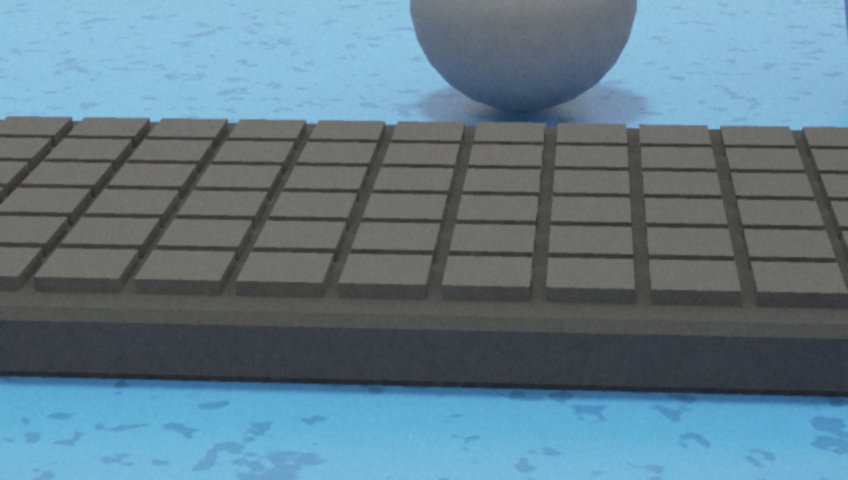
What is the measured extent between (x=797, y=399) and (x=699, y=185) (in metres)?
0.076

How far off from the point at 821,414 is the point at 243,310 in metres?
0.104

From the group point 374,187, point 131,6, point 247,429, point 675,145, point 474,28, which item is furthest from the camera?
point 131,6

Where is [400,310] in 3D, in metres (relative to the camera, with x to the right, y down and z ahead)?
(-0.004, 0.013, 0.344)

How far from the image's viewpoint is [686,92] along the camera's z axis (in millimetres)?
543

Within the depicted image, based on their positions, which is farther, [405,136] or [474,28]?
[474,28]

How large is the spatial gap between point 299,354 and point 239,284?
18 mm

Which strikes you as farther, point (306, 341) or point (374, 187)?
point (374, 187)

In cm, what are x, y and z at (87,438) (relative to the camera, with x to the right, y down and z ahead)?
(-5.8, 3.4, 32.7)

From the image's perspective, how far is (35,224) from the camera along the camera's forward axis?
0.383m

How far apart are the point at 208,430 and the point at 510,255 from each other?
71mm

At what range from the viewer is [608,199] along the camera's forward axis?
15.55 inches

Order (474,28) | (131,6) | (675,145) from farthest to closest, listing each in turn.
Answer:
1. (131,6)
2. (474,28)
3. (675,145)

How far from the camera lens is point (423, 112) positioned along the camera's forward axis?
0.526m

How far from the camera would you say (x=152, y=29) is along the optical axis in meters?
0.627

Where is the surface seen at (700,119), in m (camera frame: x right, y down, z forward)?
(0.075, -0.033, 0.516)

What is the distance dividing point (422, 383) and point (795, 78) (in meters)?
0.249

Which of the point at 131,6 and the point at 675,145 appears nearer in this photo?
the point at 675,145

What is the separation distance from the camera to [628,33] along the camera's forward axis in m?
0.512

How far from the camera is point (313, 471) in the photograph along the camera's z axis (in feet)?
1.031

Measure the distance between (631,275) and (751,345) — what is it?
28mm

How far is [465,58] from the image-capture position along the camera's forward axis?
0.500 meters

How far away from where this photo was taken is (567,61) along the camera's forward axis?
498mm
